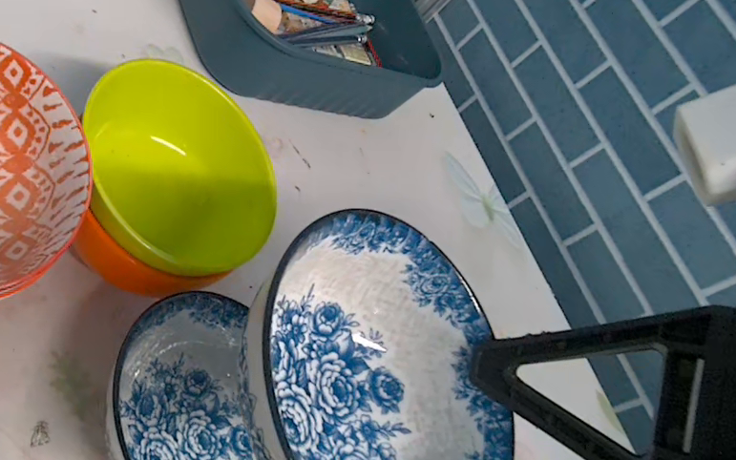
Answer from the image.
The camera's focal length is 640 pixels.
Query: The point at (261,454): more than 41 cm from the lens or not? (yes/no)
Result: no
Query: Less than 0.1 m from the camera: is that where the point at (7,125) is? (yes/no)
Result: no
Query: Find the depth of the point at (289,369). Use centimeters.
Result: 24.6 cm
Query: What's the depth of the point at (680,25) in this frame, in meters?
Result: 0.687 m
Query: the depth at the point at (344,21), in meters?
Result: 0.623 m
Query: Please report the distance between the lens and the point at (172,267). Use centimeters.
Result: 29.7 cm
